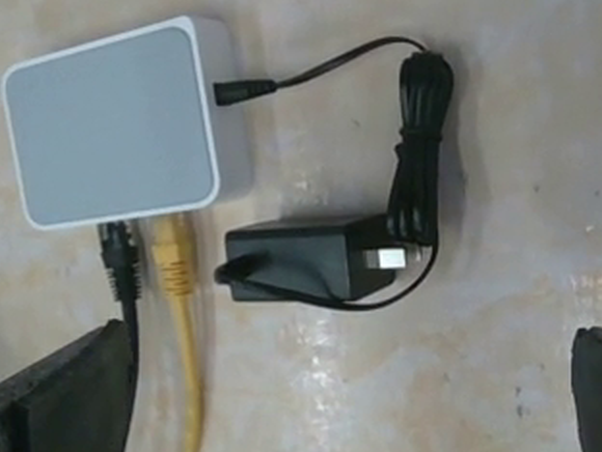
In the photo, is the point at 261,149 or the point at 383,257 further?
the point at 261,149

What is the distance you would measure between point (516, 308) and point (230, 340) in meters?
0.12

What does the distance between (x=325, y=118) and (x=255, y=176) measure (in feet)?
0.13

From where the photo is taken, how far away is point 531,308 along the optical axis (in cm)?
27.6

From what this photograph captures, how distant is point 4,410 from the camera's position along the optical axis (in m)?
0.10

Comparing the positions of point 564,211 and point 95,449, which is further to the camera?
point 564,211

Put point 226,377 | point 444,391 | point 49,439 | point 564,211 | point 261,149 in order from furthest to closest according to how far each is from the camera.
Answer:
point 226,377 > point 261,149 > point 444,391 > point 564,211 > point 49,439

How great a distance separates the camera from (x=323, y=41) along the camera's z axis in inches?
11.91

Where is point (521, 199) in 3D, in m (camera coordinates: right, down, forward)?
(0.074, -0.009, 0.273)

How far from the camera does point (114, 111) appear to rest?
12.89 inches

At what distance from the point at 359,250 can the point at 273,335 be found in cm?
7.3

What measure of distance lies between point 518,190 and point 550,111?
2.8 cm

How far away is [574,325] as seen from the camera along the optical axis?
26.9 centimetres

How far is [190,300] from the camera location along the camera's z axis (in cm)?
35.1

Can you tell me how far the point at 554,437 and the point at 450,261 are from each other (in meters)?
0.07

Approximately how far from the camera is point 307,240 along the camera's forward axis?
0.28 m

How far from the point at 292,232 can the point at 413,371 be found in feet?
0.23

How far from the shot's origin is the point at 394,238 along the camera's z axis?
0.902 ft

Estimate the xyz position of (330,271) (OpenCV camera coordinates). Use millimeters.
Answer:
(10, 15, 275)

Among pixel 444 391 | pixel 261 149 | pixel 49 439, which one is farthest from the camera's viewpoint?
pixel 261 149

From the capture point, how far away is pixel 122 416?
0.475 ft

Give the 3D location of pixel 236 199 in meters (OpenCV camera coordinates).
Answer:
(-0.024, -0.010, 0.329)

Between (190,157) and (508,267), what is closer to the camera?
(508,267)
